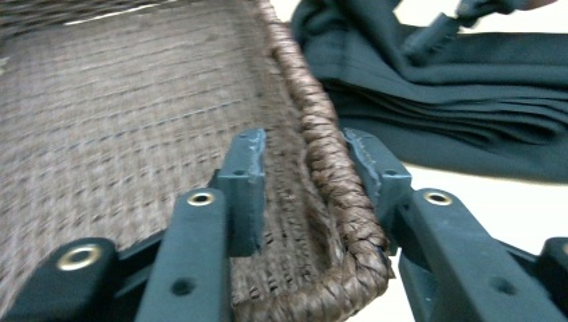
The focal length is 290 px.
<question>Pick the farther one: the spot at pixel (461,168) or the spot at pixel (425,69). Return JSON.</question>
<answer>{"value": "spot at pixel (425,69)"}</answer>
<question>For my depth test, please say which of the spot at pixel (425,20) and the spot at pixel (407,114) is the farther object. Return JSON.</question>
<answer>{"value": "spot at pixel (425,20)"}</answer>
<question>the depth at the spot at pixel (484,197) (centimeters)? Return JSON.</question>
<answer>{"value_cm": 20.4}</answer>
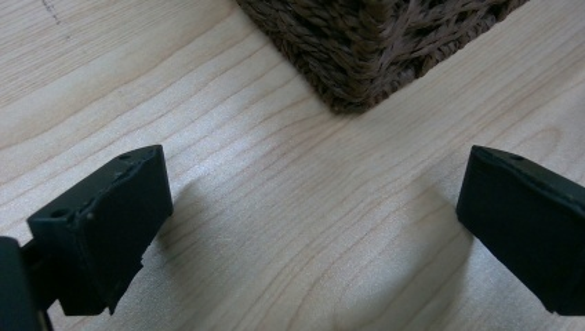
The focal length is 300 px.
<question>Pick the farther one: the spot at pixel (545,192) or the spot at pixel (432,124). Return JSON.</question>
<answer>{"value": "spot at pixel (432,124)"}</answer>
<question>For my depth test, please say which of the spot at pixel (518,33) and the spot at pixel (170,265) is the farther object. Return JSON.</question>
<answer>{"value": "spot at pixel (518,33)"}</answer>
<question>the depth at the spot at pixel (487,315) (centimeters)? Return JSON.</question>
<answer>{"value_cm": 8.6}</answer>
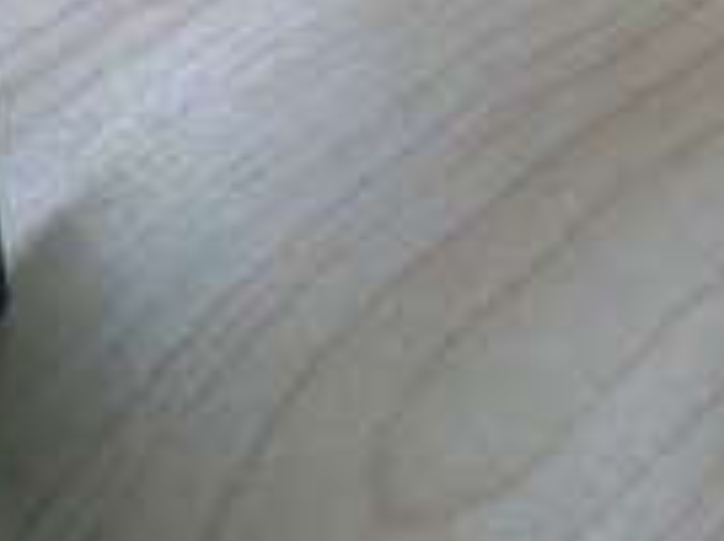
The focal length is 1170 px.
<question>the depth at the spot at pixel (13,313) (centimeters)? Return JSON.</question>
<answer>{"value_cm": 10.3}</answer>
